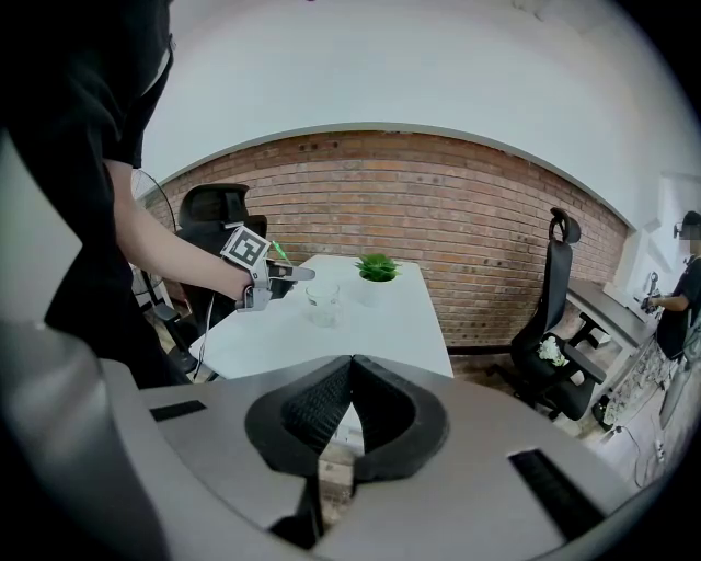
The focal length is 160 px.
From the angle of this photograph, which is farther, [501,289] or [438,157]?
[501,289]

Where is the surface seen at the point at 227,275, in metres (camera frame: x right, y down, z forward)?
(-0.235, -0.001, 0.274)

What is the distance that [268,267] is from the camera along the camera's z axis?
31.2 centimetres

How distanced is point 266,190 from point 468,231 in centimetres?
123.9

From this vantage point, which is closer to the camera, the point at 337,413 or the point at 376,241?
the point at 337,413

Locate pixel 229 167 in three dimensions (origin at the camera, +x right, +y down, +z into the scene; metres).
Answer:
(-0.845, -0.762, 0.878)

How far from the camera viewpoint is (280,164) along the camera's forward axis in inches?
33.09

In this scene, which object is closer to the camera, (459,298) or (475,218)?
(475,218)

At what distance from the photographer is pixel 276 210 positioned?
0.956 metres

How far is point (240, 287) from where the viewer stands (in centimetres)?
29.2

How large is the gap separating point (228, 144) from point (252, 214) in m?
0.478

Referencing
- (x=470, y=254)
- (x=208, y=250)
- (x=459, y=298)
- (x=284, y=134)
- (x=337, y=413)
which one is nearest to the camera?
(x=337, y=413)

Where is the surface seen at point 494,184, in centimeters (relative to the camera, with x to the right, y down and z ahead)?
(80.2, -51.1, 67.9)

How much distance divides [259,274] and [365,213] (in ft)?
2.401

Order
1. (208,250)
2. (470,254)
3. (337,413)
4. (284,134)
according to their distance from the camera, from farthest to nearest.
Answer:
(470,254) > (284,134) > (208,250) > (337,413)

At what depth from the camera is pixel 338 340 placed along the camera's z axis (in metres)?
0.381

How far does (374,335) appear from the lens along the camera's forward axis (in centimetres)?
39.7

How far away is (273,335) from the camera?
1.252ft

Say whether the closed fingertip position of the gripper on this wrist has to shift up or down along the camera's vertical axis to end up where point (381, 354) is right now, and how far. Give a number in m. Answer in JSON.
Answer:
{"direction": "down", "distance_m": 0.120}

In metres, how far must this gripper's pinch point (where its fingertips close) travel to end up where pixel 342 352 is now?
0.268

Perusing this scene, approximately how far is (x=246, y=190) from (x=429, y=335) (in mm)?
922

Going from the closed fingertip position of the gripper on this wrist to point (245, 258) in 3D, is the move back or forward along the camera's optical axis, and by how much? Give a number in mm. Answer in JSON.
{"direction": "forward", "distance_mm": 166}

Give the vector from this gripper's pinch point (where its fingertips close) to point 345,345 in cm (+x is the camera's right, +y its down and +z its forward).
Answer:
(-0.5, 10.7, 25.8)

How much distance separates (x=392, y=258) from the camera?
37.50 inches

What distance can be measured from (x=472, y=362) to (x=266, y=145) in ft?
7.086

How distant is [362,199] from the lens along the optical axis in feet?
2.809

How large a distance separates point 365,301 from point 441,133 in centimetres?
86.1
